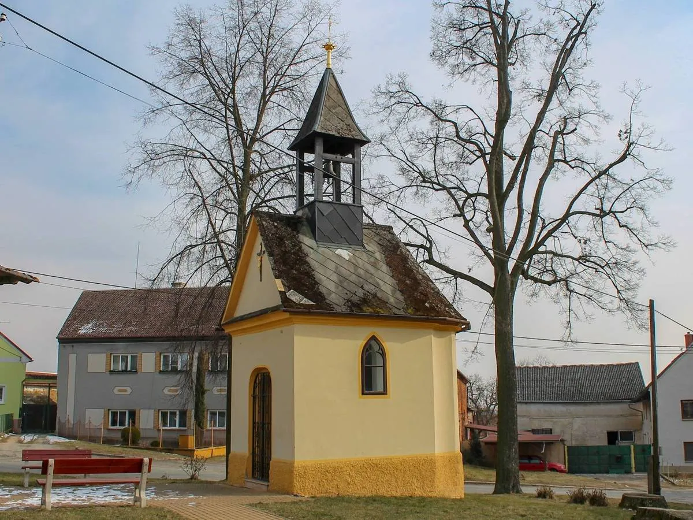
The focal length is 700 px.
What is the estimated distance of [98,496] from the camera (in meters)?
12.2

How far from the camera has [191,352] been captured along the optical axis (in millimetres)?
20078

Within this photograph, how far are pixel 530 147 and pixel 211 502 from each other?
13.8m

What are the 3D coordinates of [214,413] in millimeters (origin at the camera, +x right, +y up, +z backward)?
(-7267, -8444, -38469)

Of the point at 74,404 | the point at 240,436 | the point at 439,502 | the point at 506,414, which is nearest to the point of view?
the point at 439,502

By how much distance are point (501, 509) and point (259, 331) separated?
6020mm

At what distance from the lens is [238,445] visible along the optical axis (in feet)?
51.3

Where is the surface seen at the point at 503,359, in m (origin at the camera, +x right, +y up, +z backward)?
(4.30, -2.73, -19.14)

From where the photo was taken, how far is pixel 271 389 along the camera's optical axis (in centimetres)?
1442

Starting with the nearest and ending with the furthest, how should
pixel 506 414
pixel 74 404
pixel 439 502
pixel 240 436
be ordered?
pixel 439 502 → pixel 240 436 → pixel 506 414 → pixel 74 404

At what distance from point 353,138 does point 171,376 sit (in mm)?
26273

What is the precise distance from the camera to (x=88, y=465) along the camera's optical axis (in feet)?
35.9

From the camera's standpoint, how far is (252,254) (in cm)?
1606

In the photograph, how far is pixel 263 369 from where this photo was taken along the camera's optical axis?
14.8 meters

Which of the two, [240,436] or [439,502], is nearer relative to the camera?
[439,502]

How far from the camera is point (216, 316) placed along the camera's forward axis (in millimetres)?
24422

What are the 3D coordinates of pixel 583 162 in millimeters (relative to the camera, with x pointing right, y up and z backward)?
(6952, 2871, -20484)

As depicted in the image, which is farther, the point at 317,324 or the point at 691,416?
the point at 691,416

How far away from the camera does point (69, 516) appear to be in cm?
972

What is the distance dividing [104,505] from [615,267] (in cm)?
1478

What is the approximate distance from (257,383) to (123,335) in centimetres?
2625

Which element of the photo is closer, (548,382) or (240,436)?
(240,436)

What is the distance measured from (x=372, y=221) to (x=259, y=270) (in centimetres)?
405
